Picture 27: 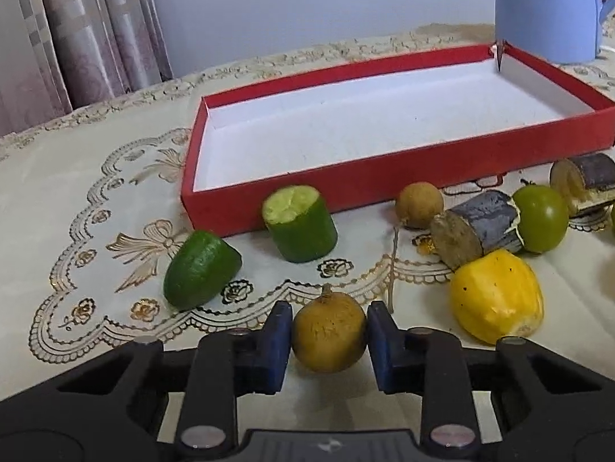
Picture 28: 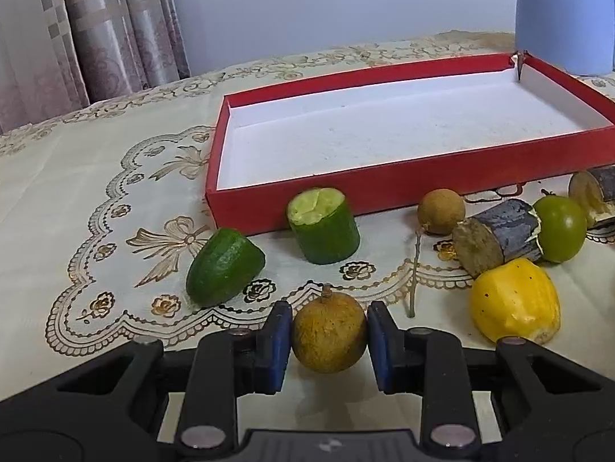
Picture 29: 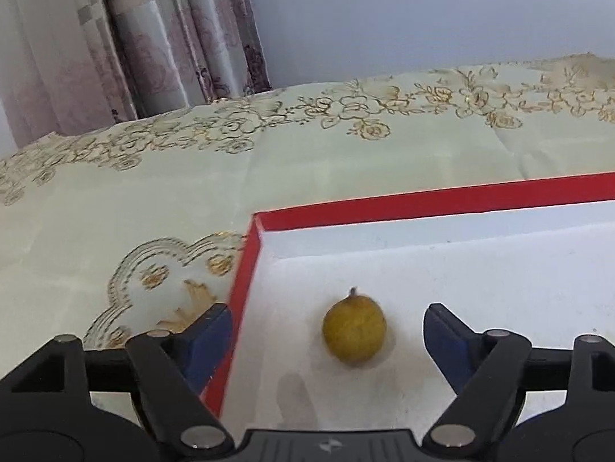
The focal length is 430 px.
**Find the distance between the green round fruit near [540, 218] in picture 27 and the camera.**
approx. 19.6 cm

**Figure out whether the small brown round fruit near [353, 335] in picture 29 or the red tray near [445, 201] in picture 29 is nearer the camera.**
the small brown round fruit

